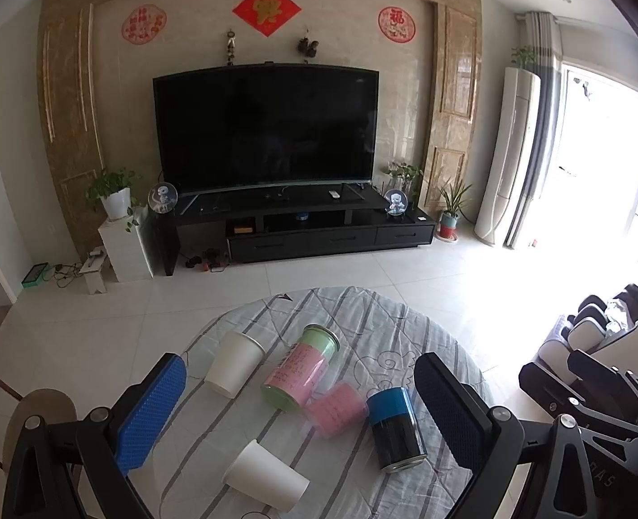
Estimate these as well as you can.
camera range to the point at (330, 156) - 1.79 meters
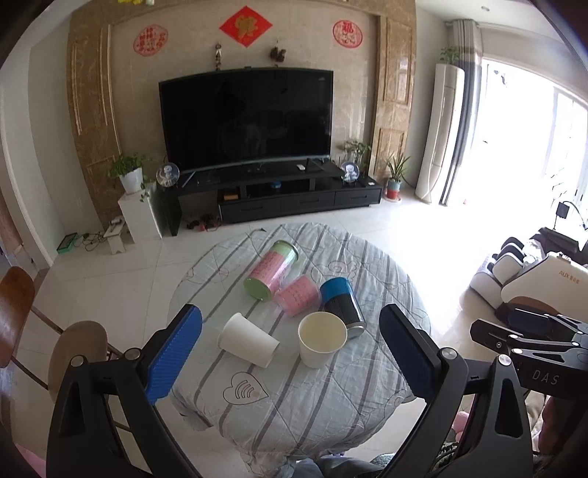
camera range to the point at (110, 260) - 1.53 meters
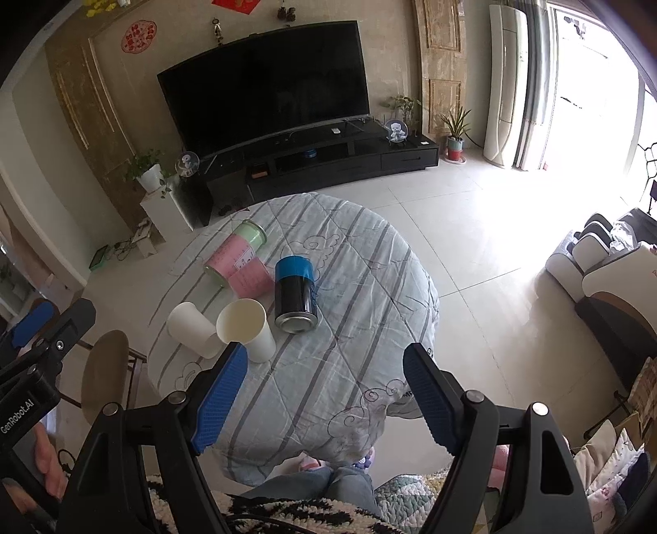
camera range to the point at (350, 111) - 1.61 meters
